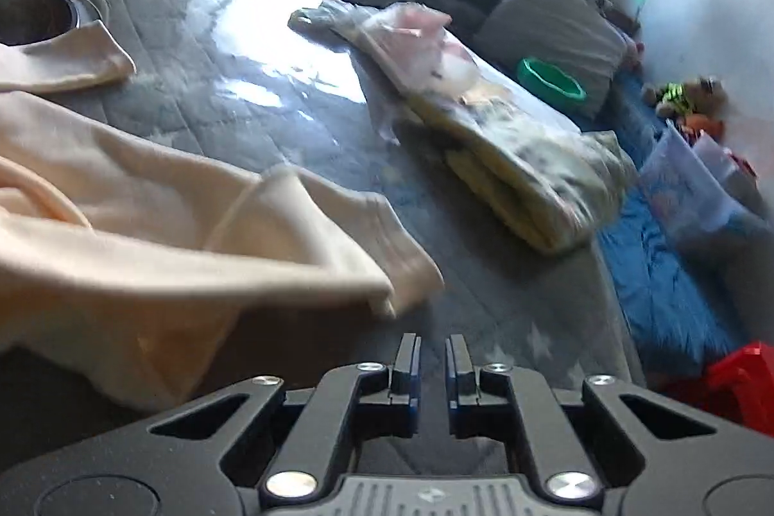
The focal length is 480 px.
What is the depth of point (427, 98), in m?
0.40
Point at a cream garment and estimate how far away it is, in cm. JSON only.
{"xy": [115, 253], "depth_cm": 12.9}
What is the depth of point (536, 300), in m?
0.32
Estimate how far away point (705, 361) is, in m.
1.00
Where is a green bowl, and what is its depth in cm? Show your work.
Position in the image: (540, 77)
Opposite edges: (518, 64), (583, 104)
Apparent size = √((583 − 518)² + (104 − 64)²) = 76 px
Actual size ≈ 26.5 cm
Distance from the camera = focal length × actual size / apparent size = 480 × 26.5 / 76 = 167.4 cm
